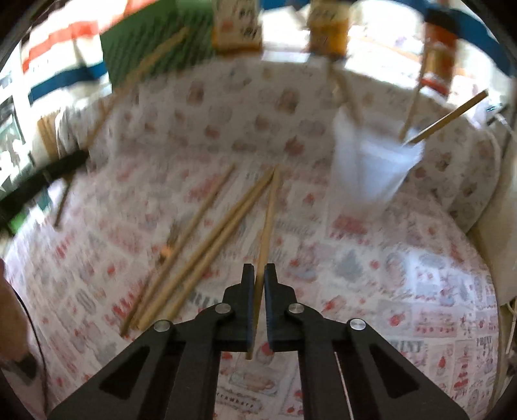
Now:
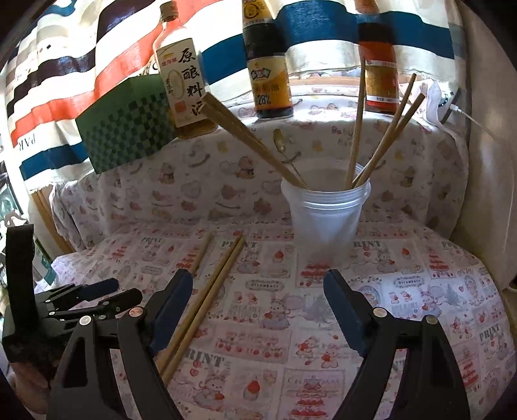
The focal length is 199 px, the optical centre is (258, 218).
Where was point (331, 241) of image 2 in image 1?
[373, 195]
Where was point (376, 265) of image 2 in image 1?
[405, 235]
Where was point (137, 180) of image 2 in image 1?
[158, 98]
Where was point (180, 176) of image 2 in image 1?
[210, 99]
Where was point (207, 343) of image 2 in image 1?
[218, 287]
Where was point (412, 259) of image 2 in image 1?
[436, 240]
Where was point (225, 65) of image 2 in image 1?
out of view
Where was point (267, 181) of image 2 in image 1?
[307, 120]
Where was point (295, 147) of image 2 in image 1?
[346, 94]
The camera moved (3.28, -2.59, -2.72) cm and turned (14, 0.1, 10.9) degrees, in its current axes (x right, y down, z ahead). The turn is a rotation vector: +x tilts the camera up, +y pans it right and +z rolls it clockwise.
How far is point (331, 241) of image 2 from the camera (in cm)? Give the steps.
Match in image 1: (373, 195)
Lens distortion: too large to triangulate
Depth by eye ≈ 20.3 cm
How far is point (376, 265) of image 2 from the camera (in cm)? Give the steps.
Match in image 1: (405, 235)
Lens distortion: too large to triangulate
Depth by eye ≈ 20.8 cm
